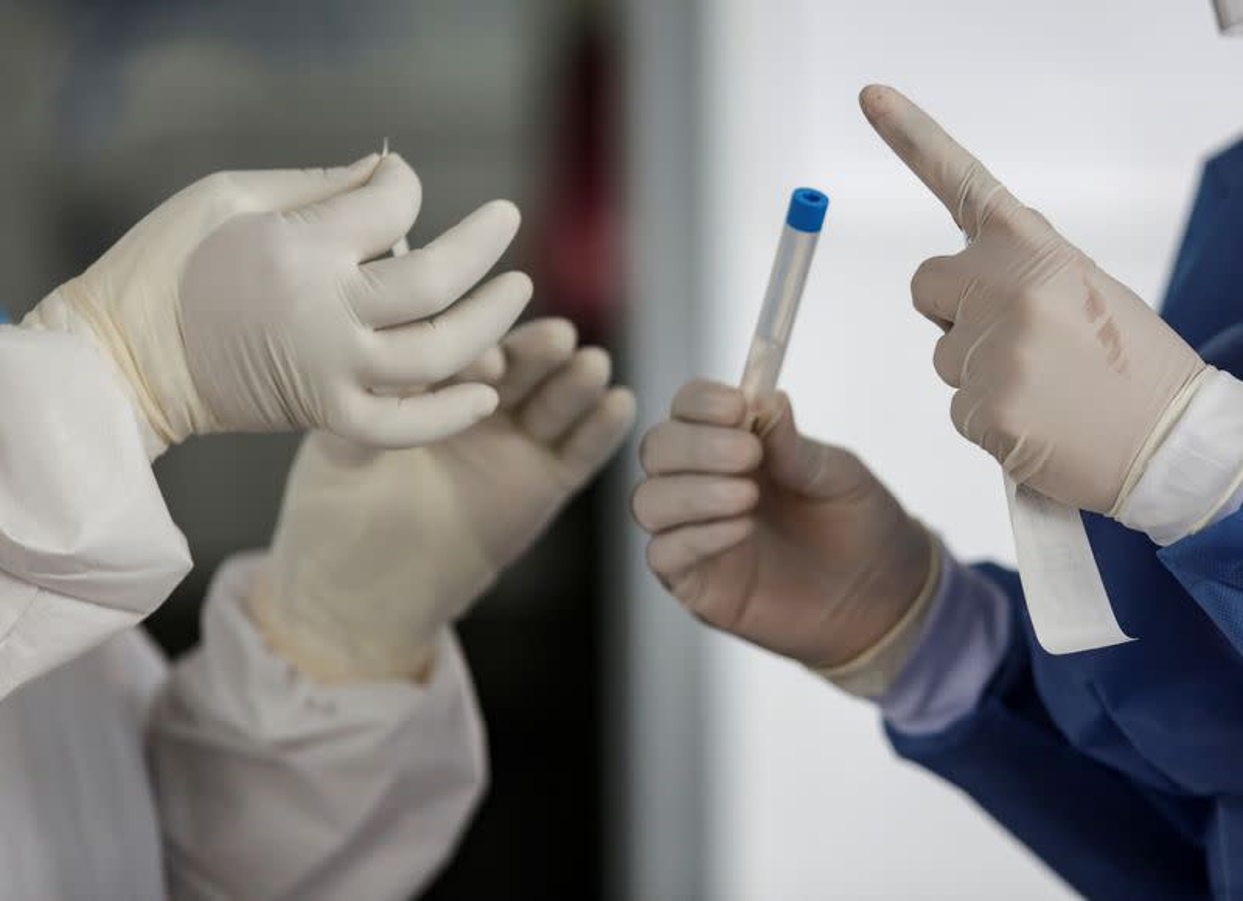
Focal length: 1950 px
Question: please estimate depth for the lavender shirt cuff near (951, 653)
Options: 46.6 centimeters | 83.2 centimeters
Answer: 83.2 centimeters

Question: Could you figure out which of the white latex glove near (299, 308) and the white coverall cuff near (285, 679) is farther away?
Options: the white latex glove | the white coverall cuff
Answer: the white coverall cuff

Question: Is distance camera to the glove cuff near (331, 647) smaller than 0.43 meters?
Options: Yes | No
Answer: No

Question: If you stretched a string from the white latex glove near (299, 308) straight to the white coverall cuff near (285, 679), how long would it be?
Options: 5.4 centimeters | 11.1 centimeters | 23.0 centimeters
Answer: 23.0 centimeters

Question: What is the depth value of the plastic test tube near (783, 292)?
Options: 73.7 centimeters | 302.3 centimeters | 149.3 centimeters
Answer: 73.7 centimeters

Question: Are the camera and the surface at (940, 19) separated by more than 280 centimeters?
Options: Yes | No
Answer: No

